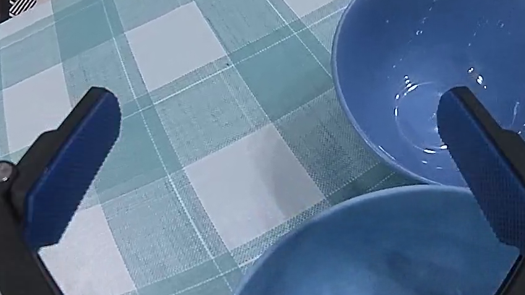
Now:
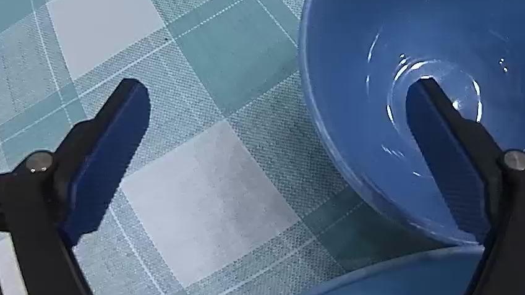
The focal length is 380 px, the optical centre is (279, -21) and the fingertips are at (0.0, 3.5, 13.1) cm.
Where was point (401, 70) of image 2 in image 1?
[405, 89]
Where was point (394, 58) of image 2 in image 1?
[399, 79]
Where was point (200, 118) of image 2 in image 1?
[252, 122]
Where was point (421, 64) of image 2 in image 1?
[420, 85]
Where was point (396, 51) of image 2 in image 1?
[401, 75]
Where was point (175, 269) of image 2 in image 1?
[223, 235]
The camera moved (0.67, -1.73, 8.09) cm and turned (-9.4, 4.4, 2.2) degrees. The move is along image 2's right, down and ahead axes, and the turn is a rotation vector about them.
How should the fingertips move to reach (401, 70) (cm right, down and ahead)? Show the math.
In image 1: (405, 89)
Lens distortion: too large to triangulate
Estimated depth ≈ 19.9 cm
Right of the camera ≈ 6.8 cm
Down from the camera ≈ 5.0 cm
From the fingertips = (right, down, depth) − fingertips = (6.8, 5.0, 19.9) − (0.0, 3.5, 13.1) = (6.8, 1.5, 6.8) cm
Between the fingers? no
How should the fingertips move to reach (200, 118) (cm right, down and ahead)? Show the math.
In image 1: (252, 122)
Lens distortion: small
Corrected for the turn = (252, 122) rotated by (9.4, -4.4, -2.2) degrees = (228, 57)
Shift in y = 57 − 118 = -61 px
Pixels from centre = 57 − (-21) = 78 px
Depth = (focal length × move down − pixels from centre × move ahead) / shift = (380 × (-1.73) − 78 × 8.09) / (-61) = (-657.4 − 631.02) / (-61) = -1288.42 / (-61) = 21.1 cm
Right of the camera ≈ -4.7 cm
Down from the camera ≈ 8.2 cm
From the fingertips = (right, down, depth) − fingertips = (-4.7, 8.2, 21.1) − (0.0, 3.5, 13.1) = (-4.7, 4.7, 8.0) cm
Between the fingers? no
